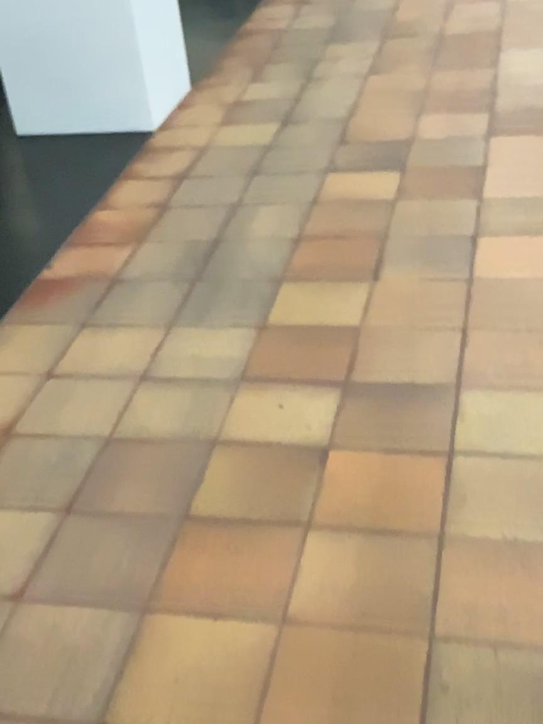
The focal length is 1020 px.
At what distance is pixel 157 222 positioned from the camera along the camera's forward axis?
322 centimetres

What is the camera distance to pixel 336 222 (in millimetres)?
3068

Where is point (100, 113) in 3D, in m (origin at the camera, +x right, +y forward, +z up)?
(-0.65, 3.90, 0.94)

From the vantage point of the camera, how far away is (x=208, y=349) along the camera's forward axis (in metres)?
2.52

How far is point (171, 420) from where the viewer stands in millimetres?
2277

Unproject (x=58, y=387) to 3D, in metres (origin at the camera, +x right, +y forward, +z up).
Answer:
(-0.52, 2.44, -0.06)

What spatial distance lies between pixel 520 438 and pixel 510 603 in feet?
1.51

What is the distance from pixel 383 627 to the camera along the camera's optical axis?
170 cm

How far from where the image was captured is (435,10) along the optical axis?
499 centimetres

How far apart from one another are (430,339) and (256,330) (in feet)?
1.44

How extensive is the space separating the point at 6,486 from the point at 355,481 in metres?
0.74

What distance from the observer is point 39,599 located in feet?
6.02

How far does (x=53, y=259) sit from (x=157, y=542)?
138 centimetres

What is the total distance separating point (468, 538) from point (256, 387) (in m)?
0.69

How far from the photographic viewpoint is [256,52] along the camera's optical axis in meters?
4.73

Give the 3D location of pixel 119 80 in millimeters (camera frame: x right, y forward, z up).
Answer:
(-566, 3820, 1046)

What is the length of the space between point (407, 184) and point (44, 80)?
5.08 feet

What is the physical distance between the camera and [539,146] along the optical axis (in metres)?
3.39
